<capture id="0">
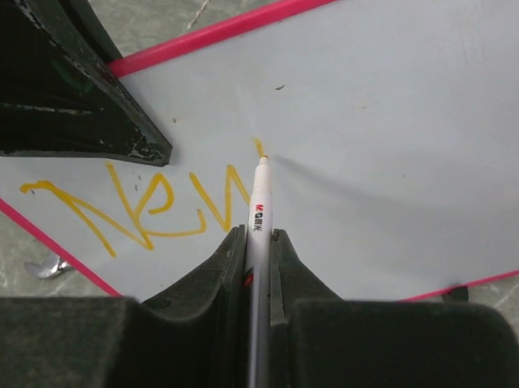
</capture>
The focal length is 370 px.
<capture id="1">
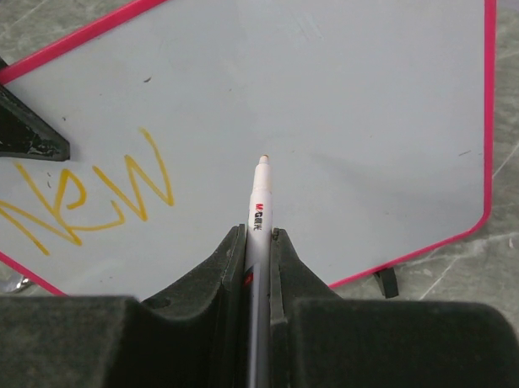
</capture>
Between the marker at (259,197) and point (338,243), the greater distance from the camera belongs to point (338,243).
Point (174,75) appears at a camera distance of 8 in.
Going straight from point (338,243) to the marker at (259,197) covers 7 in.
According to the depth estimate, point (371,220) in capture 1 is 12 in from the camera.
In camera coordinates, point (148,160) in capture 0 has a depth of 7 in.
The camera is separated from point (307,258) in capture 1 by 13 in.
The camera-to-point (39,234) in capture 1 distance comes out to 10 in.
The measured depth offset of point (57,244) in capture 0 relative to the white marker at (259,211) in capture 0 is 3 in.
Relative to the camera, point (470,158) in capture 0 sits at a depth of 8 in.
